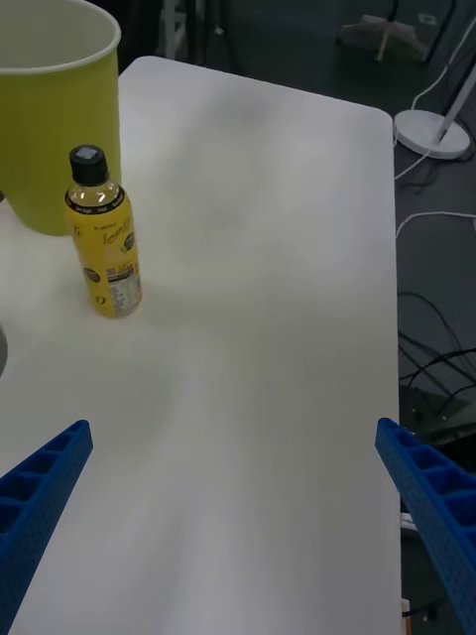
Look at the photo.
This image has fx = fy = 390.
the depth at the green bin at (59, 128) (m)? 0.421 m
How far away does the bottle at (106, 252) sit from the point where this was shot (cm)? 38.9 cm
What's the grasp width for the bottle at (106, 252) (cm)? 6.0 cm
